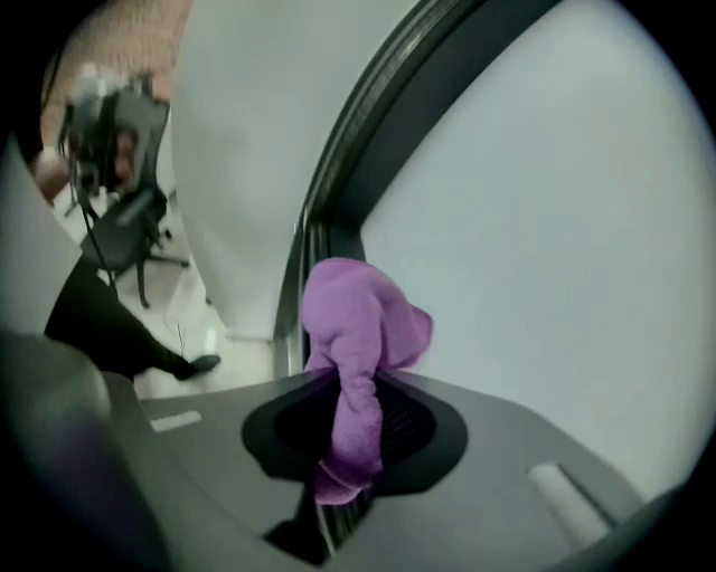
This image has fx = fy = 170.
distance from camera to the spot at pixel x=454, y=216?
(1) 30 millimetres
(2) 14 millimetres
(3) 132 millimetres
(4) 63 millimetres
(3)
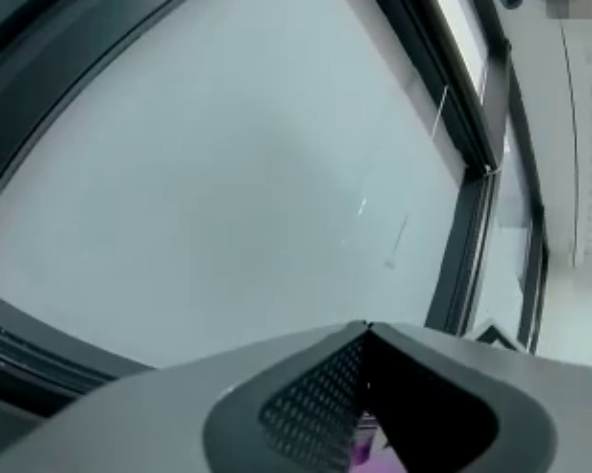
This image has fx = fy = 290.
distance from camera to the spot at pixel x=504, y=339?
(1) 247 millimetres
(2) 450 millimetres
(1)
